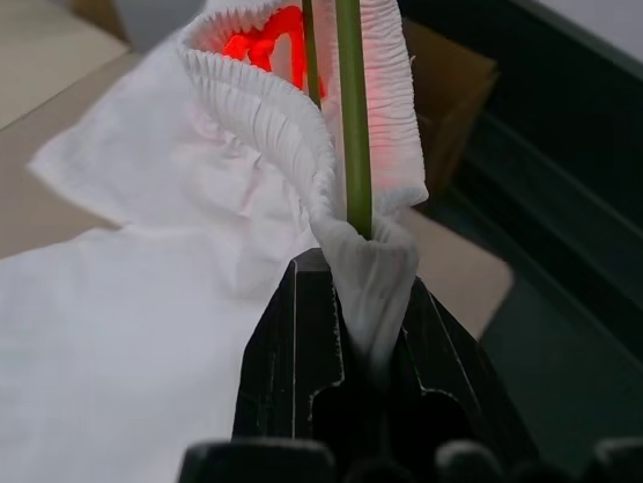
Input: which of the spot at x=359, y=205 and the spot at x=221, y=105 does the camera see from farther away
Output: spot at x=221, y=105
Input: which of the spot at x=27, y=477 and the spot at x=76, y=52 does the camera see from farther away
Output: spot at x=76, y=52
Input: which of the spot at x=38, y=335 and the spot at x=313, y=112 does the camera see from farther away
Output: spot at x=38, y=335
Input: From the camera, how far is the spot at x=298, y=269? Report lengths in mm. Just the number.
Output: 72
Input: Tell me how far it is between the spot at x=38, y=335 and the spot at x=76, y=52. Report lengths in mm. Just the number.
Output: 294
